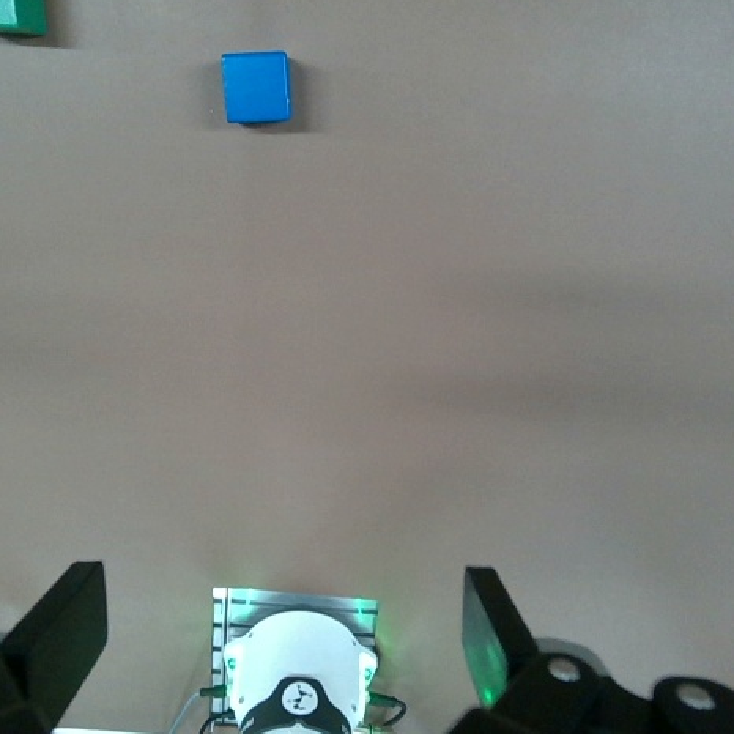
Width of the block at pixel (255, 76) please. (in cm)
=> 5.0 centimeters
